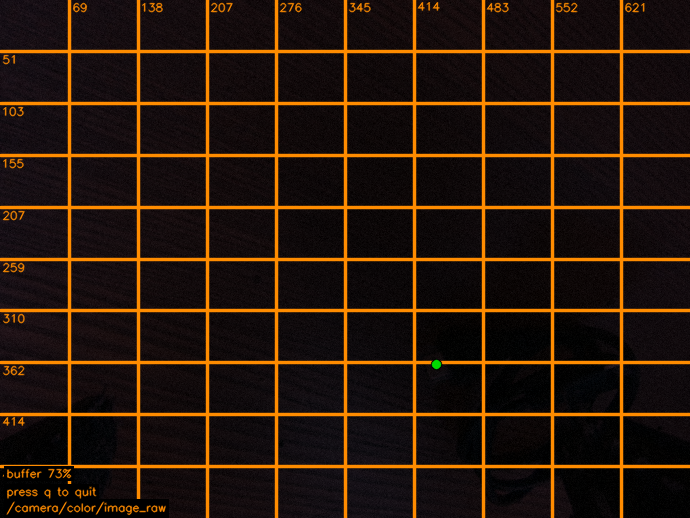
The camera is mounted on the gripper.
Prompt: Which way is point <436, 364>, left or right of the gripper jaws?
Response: To reach point <436, 364>, the hand has to go right.

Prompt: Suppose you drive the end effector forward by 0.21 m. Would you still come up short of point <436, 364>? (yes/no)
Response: No.

